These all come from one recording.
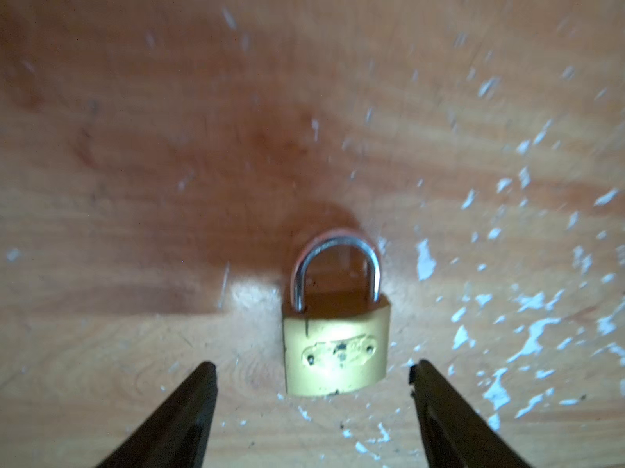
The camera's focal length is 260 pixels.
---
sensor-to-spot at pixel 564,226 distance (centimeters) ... 13.7
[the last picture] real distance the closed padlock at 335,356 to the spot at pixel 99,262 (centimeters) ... 10.1
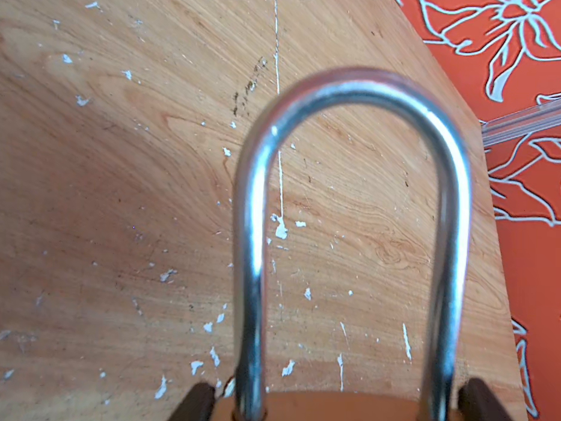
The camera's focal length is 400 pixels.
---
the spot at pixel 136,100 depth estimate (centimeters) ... 20.5
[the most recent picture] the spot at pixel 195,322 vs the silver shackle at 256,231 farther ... spot at pixel 195,322
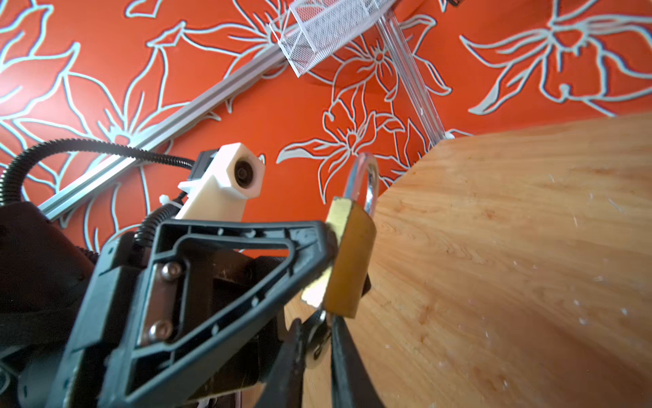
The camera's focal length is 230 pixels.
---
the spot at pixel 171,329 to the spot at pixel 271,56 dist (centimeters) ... 57.6
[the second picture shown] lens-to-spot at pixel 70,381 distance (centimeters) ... 16.6
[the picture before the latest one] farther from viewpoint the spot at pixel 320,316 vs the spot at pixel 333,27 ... spot at pixel 333,27
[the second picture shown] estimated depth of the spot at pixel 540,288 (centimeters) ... 68.0
